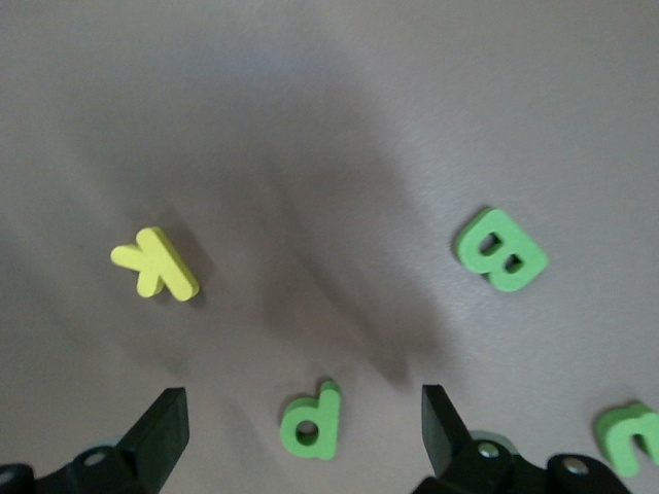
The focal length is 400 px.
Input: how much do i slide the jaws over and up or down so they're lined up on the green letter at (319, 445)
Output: 1 centimetre right, 2 centimetres down
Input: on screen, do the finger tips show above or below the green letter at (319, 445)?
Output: above
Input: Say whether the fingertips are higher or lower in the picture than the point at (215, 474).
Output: higher
